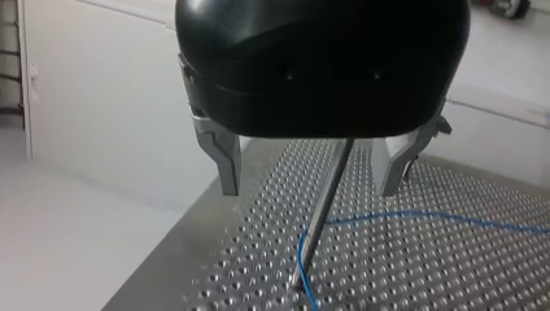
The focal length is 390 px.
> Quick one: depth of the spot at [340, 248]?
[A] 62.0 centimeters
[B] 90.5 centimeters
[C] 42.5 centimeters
C
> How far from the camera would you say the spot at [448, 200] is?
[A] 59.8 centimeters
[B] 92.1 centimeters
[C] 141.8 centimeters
A
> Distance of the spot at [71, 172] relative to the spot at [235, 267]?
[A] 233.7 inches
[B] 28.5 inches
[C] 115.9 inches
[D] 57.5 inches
D
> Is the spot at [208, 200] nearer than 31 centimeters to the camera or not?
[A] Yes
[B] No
B
